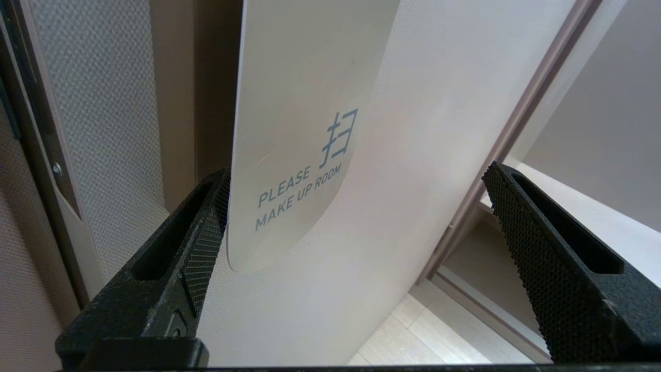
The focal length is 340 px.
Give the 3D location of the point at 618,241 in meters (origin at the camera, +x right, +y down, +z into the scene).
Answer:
(0.887, 0.148, 1.022)

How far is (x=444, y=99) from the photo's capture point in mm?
399

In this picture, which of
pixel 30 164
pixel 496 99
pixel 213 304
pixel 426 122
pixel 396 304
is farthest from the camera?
pixel 396 304

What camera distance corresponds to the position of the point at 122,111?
0.12 metres

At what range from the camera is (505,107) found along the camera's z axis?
73.0 cm

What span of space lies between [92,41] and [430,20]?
0.788 ft

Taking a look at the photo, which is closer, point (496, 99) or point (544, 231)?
point (544, 231)

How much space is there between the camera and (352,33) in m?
0.12

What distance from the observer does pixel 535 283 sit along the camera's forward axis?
92mm

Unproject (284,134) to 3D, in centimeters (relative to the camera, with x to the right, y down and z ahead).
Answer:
(-1.6, -2.0, 11.7)

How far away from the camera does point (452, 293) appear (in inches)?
47.76

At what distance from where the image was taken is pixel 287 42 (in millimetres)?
98

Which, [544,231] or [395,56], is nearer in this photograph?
[544,231]

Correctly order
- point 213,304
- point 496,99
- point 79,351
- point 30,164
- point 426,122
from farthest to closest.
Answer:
1. point 496,99
2. point 426,122
3. point 213,304
4. point 30,164
5. point 79,351

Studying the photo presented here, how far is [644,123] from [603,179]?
0.671 ft

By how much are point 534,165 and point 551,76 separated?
55.3 cm

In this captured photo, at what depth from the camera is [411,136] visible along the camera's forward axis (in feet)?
1.23

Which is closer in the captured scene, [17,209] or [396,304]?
[17,209]

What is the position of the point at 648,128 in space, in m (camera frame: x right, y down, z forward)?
(0.978, -0.199, 1.021)

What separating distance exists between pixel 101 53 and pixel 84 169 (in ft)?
0.15

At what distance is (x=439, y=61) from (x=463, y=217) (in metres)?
0.86

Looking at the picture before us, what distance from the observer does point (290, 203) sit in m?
0.14
